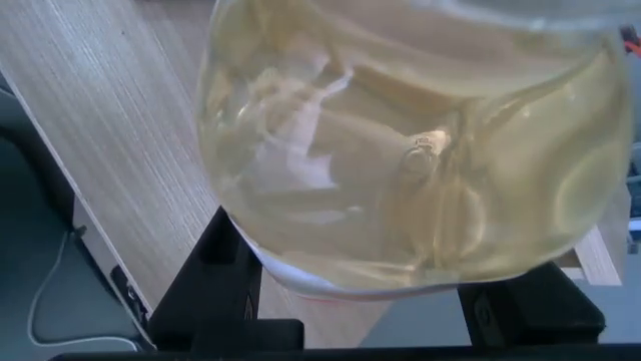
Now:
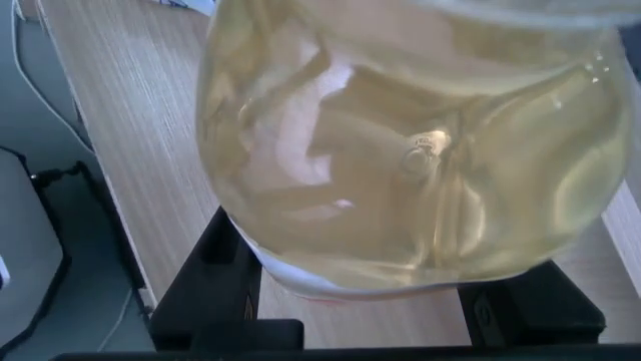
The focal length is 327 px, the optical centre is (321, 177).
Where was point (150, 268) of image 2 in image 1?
[56, 134]
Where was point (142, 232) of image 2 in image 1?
[42, 97]
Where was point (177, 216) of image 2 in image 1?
[83, 85]
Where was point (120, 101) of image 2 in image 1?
out of view
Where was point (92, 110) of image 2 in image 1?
out of view
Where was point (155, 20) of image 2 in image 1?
out of view
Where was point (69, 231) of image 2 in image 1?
out of view
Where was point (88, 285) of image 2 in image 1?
[13, 231]
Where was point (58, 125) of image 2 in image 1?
out of view
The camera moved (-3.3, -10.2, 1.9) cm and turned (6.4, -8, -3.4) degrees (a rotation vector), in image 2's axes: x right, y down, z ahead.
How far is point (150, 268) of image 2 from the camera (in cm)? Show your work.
Match in image 1: (56, 134)
Lens distortion: small
Without the rotation = (56, 134) rotated by (-6.4, 8, 3.4) degrees = (128, 160)
Shift in y = 160 - 268 = -108 px
Pixels from centre = 160 - 177 = -17 px
Depth = (focal length × move down - pixels from centre × move ahead) / shift = (327 × (-10.2) - (-17) × 1.9) / (-108) = (-3335.4 - (-32.3)) / (-108) = -3303.1 / (-108) = 30.6 cm
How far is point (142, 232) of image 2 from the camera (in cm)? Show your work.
Match in image 1: (42, 97)
Lens distortion: too large to triangulate
Estimated depth ≈ 30.4 cm
